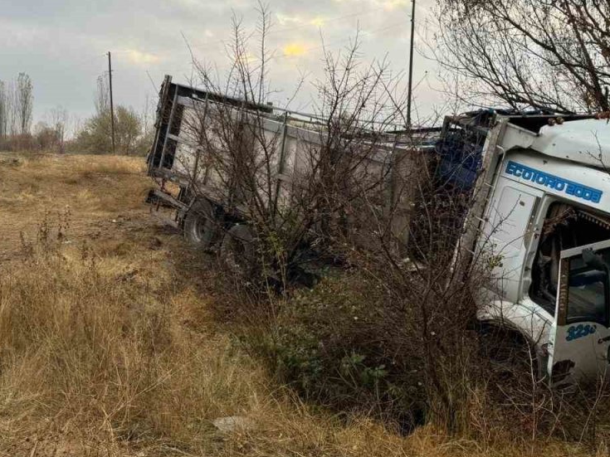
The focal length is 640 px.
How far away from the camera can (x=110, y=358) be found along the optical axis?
4.97 metres

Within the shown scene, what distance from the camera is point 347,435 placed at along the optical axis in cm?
424

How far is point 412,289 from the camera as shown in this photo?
15.0 feet

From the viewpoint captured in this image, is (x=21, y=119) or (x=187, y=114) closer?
(x=187, y=114)

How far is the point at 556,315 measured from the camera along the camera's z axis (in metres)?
4.53

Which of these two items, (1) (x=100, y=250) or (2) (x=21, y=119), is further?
(2) (x=21, y=119)

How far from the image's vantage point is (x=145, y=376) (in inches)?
184

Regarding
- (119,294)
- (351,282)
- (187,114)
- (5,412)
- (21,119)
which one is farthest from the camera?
(21,119)

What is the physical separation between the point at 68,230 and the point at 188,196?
10.5 ft

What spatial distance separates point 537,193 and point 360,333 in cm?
183

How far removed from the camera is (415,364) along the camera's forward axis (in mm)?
4744

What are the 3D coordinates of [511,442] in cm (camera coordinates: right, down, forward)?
(130, 134, 398)

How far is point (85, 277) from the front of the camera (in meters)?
6.84

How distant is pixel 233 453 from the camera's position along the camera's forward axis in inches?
156

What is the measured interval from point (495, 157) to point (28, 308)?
432cm

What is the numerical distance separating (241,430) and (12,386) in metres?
1.81

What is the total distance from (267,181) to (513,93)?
4.68 metres

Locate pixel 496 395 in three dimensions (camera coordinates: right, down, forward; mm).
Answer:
(1351, 1175, 4470)

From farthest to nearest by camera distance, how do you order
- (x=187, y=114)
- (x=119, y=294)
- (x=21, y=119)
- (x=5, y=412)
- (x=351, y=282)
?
(x=21, y=119) → (x=187, y=114) → (x=119, y=294) → (x=351, y=282) → (x=5, y=412)

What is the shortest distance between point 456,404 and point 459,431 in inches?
7.4

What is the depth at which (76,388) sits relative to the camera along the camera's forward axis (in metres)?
4.58

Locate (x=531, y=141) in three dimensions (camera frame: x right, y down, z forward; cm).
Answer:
(190, -73, 529)

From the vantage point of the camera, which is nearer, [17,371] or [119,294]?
[17,371]
